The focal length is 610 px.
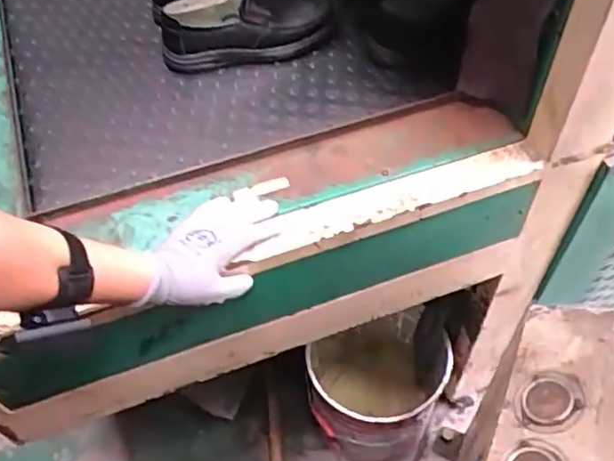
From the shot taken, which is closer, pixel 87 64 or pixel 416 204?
pixel 416 204

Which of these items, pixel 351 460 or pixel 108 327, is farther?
pixel 351 460

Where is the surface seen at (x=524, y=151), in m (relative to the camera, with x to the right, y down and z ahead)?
(0.284, -0.103, 0.790)

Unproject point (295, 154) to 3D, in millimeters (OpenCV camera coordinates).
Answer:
(-14, -99, 791)

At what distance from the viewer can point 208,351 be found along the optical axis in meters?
0.833

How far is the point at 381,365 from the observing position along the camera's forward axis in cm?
154.2

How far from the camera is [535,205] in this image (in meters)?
0.848

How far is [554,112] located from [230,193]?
418mm

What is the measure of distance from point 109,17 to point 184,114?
1.046 ft

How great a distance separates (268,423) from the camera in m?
1.529

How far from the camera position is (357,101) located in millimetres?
913

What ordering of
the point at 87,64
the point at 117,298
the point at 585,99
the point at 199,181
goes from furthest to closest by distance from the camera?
1. the point at 87,64
2. the point at 199,181
3. the point at 585,99
4. the point at 117,298

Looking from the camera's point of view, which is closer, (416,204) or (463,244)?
(416,204)

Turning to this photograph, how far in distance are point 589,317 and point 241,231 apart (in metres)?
0.520

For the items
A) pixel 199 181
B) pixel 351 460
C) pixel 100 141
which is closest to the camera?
pixel 199 181

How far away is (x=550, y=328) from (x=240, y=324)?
0.449m

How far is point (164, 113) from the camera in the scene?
0.917 metres

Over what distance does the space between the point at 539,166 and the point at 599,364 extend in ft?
0.948

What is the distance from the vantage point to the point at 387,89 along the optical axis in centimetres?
91.0

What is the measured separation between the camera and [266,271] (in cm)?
72.7

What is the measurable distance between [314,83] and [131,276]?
18.83 inches

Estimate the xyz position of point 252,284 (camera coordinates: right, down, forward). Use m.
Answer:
(-0.064, 0.063, 0.721)

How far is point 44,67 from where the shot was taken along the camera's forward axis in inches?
40.10
